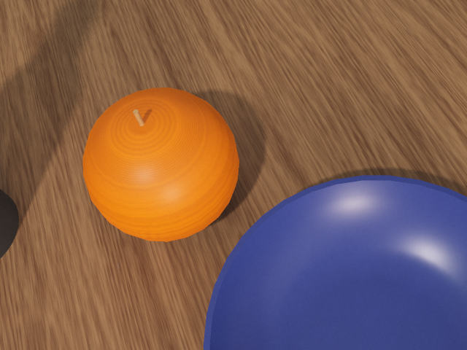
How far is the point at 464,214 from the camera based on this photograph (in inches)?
9.62

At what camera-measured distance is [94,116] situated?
1.124ft

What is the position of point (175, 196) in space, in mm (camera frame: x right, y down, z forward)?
(-28, 10, 232)

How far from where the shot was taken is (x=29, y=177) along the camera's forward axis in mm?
324

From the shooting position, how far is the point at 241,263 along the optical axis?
0.247 m

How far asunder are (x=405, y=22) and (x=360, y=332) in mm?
220

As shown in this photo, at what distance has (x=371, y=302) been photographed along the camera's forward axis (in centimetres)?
25.2

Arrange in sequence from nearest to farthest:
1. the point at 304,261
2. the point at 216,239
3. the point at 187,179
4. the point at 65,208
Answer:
the point at 187,179
the point at 304,261
the point at 216,239
the point at 65,208

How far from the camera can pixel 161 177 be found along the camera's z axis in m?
0.229

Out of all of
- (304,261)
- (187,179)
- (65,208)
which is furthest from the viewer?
(65,208)

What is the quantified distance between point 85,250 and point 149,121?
103 mm

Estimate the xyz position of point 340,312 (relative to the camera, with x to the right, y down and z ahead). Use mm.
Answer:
(55, 71, 252)

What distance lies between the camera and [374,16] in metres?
0.353

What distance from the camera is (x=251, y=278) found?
250 millimetres

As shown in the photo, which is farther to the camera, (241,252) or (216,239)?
(216,239)

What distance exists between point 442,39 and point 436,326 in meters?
0.197

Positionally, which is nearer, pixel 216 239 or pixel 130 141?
pixel 130 141

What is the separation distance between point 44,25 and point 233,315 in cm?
28.9

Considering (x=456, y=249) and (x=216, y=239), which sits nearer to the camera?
(x=456, y=249)

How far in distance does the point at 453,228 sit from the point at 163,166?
0.150m

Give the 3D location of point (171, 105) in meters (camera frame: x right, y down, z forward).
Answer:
(-0.031, -0.035, 0.242)

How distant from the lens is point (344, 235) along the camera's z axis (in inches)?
10.39

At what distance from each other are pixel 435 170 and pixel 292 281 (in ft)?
0.361
